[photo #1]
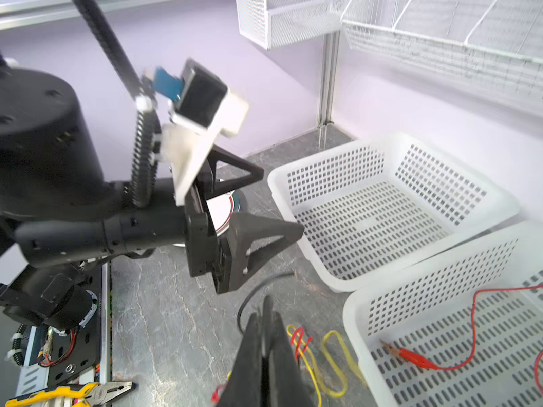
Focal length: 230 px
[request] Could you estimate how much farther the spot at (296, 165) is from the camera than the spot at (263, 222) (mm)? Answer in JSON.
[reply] {"estimate_mm": 298}
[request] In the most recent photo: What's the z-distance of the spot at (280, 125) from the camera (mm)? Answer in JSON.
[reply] {"estimate_mm": 764}
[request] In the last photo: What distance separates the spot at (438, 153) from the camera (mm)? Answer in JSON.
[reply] {"estimate_mm": 467}
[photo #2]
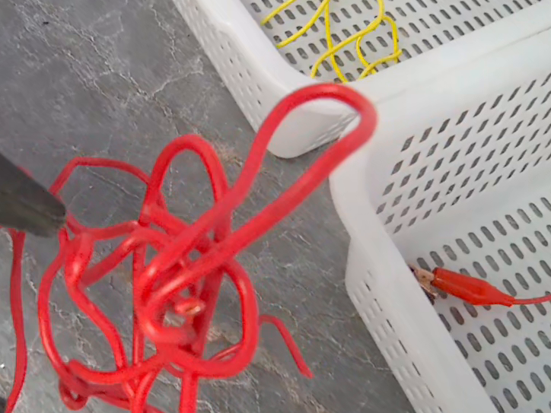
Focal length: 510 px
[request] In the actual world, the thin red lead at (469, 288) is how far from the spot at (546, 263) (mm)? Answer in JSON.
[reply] {"estimate_mm": 63}
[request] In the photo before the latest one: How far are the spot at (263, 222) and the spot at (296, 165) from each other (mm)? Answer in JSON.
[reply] {"estimate_mm": 317}
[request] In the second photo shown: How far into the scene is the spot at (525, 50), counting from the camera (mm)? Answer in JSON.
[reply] {"estimate_mm": 268}
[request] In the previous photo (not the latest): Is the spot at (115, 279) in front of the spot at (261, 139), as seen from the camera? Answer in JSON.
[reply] {"estimate": true}
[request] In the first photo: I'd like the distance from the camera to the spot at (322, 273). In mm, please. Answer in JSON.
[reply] {"estimate_mm": 319}
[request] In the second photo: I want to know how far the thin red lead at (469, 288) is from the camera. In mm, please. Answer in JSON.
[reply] {"estimate_mm": 309}
